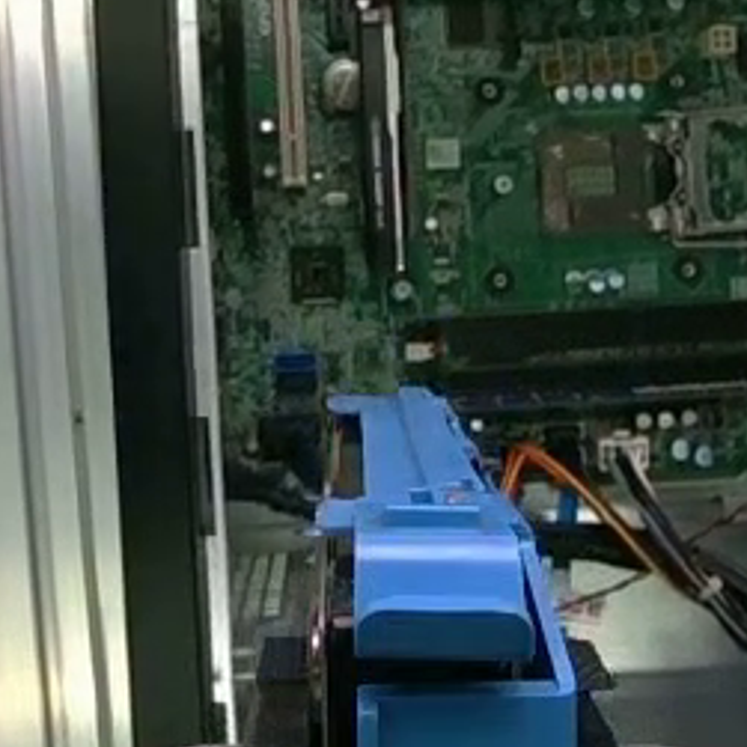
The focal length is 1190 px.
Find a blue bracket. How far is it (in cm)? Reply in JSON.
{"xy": [465, 680], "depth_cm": 12.2}
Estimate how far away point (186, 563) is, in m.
0.31
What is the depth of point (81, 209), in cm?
48.2
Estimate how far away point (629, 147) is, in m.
0.46
